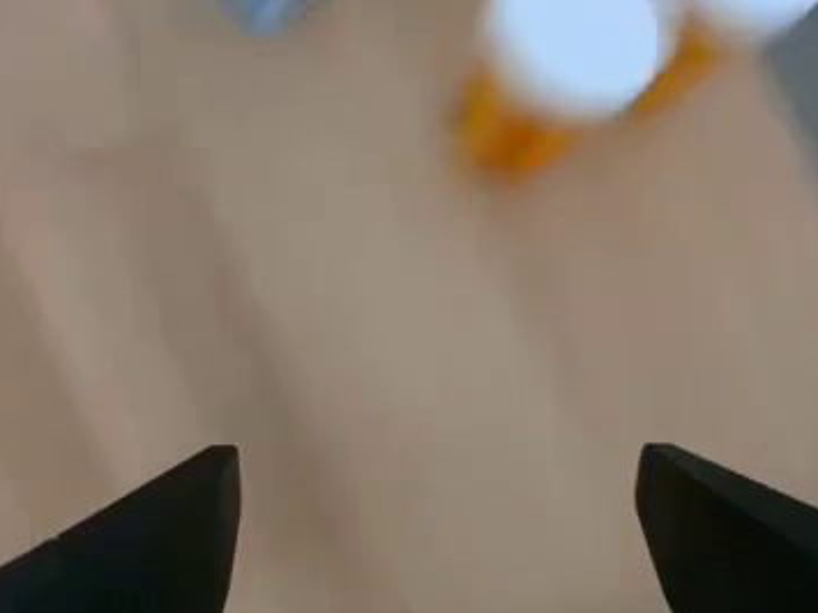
Prompt: What's the forward offset of the white cap near 579,21 from the fingertips along the tool axis?
Response: About 90 millimeters

Prompt: Must the end effector translate rightward to align with the white cap near 579,21?
Response: Yes

Prompt: How far should the fingers shift up or down, in the wrist frame, to be in line with the white cap near 579,21?
Response: 65 millimeters up

